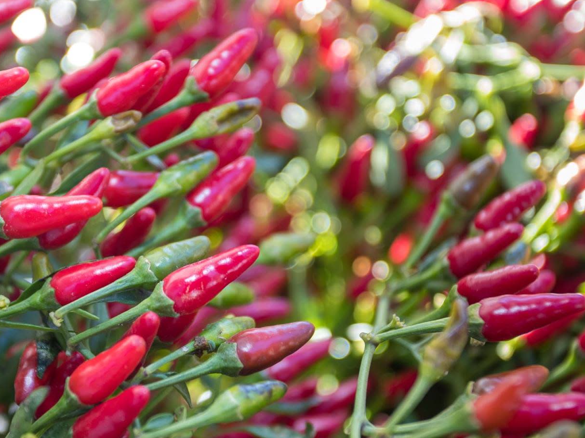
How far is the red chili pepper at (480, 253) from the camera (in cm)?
36.0
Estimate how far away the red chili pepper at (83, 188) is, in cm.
33.6
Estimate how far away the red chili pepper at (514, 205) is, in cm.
37.3
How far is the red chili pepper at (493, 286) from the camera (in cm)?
33.1
